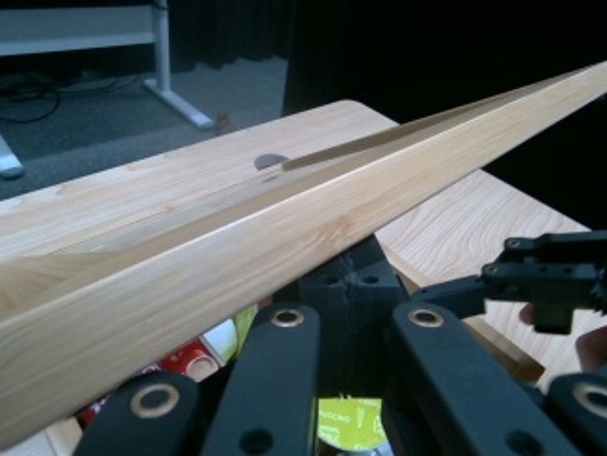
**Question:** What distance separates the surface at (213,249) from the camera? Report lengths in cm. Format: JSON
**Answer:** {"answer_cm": 6.5}

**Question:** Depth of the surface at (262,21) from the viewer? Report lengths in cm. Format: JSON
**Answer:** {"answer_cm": 233.9}

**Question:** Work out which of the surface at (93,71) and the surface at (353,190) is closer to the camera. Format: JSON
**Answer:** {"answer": "surface at (353,190)"}

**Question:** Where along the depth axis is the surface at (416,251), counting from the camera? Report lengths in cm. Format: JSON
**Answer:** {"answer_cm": 42.1}

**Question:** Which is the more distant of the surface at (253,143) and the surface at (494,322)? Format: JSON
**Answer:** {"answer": "surface at (253,143)"}

